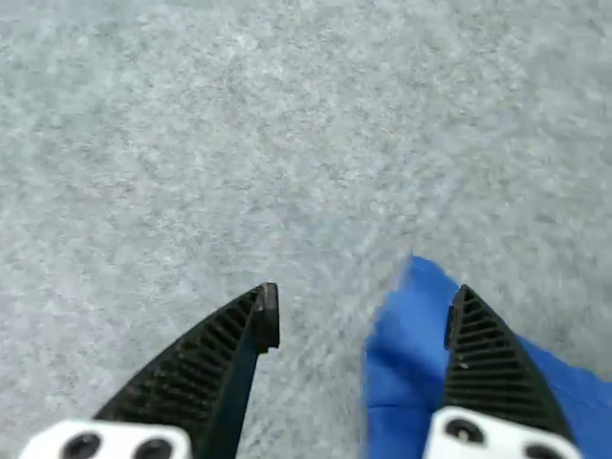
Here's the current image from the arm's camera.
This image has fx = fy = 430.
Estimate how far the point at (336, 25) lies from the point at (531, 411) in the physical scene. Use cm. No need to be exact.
22 centimeters
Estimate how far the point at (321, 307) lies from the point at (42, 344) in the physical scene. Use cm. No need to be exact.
14 centimeters
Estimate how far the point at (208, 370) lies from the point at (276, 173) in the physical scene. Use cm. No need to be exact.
14 centimeters
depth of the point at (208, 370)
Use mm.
93 millimeters
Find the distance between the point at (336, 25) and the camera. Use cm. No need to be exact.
24 centimeters
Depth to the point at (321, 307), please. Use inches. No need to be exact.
8 inches
